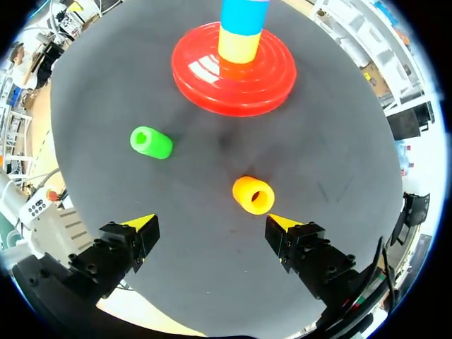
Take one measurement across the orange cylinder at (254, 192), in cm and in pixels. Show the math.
Real size ≈ 2.6 cm
Endpoints: (241, 206), (265, 183)
Size in pixels = √((265 - 241)² + (206 - 183)²) = 33 px
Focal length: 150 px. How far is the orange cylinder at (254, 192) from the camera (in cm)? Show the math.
Depth = focal length · real size / size in pixels = 150 · 2.6 / 33 = 11.8 cm
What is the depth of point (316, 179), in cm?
16.4
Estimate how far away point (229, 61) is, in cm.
14.6
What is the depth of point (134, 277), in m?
0.16
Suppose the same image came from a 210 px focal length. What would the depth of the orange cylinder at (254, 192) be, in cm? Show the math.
Depth = focal length · real size / size in pixels = 210 · 2.6 / 33 = 16.5 cm
